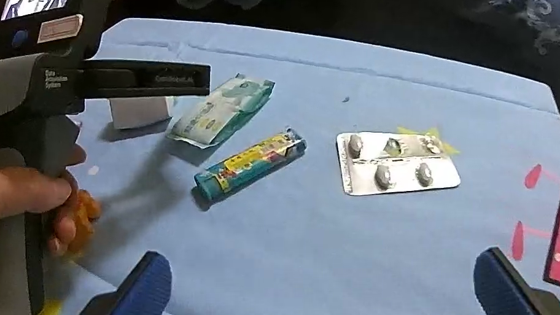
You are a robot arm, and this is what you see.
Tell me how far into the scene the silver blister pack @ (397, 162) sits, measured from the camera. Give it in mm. 263 mm
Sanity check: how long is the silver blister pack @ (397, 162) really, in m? 0.082 m
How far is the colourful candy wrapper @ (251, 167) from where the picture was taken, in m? 0.246 m
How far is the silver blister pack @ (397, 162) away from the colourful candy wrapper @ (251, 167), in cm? 10.1 cm
